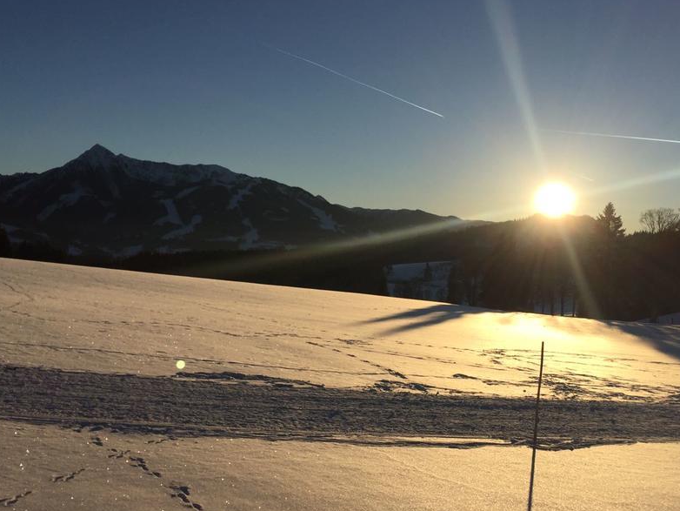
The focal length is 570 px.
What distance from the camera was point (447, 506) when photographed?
4037mm

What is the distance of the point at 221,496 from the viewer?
154 inches

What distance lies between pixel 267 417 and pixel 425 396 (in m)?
2.69

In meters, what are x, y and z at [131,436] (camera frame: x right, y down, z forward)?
(-1.82, 1.60, 5.12)

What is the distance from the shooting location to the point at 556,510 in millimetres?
4064

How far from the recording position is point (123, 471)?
421cm

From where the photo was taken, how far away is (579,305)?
188 ft

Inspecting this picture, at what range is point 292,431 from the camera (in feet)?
19.3

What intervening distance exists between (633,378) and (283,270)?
226 feet

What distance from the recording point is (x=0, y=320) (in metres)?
9.57

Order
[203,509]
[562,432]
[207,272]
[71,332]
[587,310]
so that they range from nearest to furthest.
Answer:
[203,509], [562,432], [71,332], [587,310], [207,272]

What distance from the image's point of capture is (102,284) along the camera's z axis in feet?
61.3

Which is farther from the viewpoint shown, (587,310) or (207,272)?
(207,272)

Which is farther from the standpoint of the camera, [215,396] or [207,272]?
[207,272]

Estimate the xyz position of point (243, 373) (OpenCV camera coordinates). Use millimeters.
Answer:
(-1355, 1671, 8131)

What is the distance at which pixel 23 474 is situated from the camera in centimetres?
397

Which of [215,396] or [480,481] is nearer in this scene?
[480,481]

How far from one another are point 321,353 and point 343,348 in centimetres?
104

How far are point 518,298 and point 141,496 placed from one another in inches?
2250

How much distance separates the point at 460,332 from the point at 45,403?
44.9 feet

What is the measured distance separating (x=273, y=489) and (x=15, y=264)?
20489 mm

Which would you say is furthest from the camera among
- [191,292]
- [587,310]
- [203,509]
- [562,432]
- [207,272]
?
[207,272]

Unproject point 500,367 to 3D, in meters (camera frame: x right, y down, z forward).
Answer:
(3.22, 2.25, 11.22)
